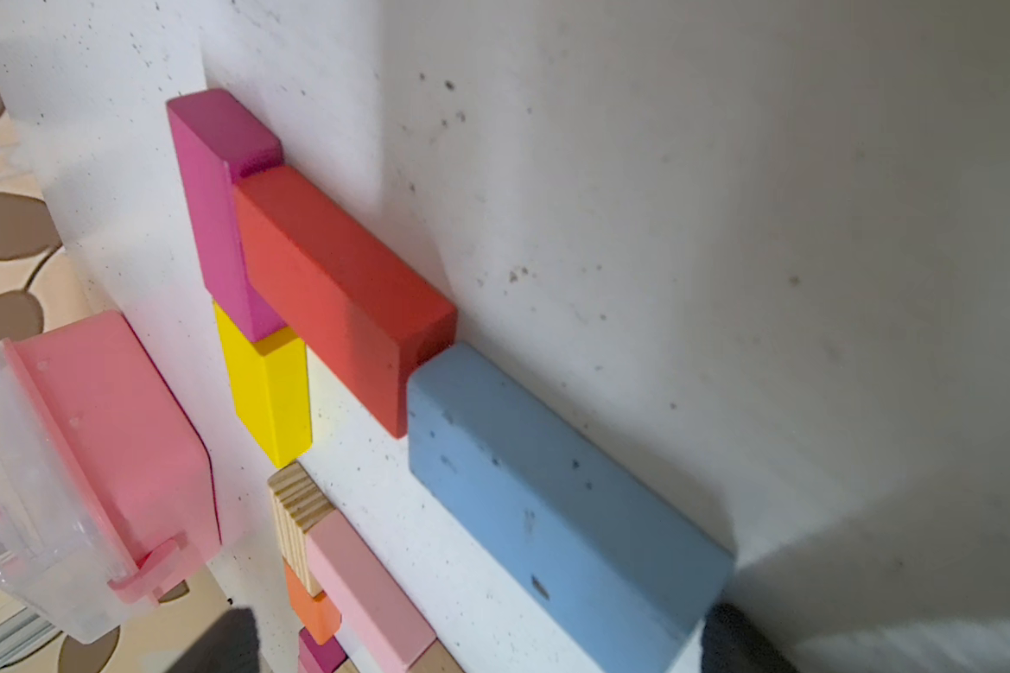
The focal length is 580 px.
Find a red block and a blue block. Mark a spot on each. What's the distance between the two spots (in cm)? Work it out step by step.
Red block: at (369, 314), depth ≈ 11.1 cm
Blue block: at (611, 559), depth ≈ 8.7 cm
Offset in the image plane ≈ 5.3 cm
Depth offset = 11.1 - 8.7 = 2.4 cm
Distance = √(offset in the image plane² + depth offset²) = √(5.3² + 2.4²) = 5.8 cm
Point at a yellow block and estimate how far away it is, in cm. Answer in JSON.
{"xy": [270, 365], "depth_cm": 17.8}
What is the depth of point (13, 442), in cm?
38.3
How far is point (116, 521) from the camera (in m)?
0.385
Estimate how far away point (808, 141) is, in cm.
5.9
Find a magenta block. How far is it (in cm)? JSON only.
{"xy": [225, 144], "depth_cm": 13.6}
